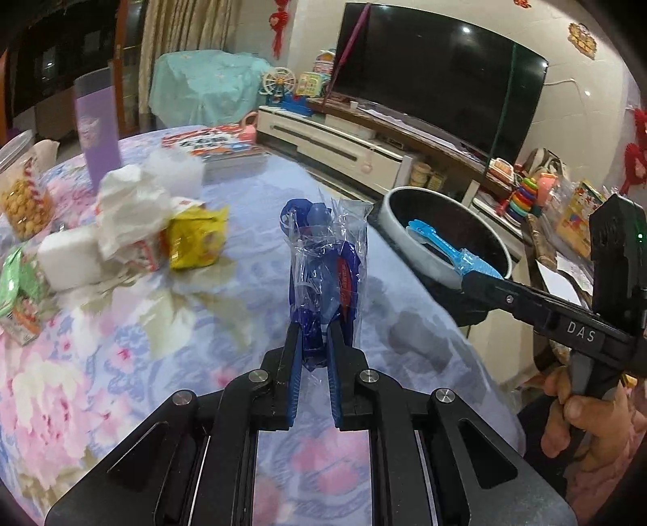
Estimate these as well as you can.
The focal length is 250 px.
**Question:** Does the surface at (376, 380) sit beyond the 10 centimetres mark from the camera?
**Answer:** nope

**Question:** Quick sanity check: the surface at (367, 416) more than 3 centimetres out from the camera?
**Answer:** yep

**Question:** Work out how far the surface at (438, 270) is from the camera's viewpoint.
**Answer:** 23.0 centimetres

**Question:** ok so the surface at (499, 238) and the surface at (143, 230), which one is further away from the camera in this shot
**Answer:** the surface at (499, 238)

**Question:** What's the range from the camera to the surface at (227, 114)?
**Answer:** 146.3 centimetres

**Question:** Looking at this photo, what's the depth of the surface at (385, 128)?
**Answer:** 111.2 centimetres

